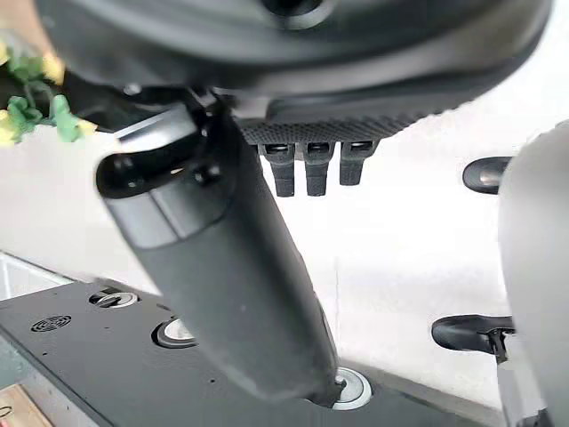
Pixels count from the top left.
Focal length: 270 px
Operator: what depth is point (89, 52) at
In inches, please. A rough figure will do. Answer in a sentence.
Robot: The camera sees point (89, 52) at a depth of 2 inches.
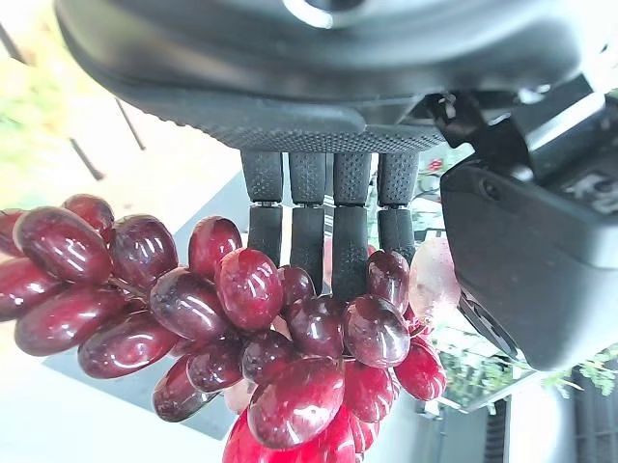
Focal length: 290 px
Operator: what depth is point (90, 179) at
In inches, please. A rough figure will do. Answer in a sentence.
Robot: The camera sees point (90, 179) at a depth of 14 inches.
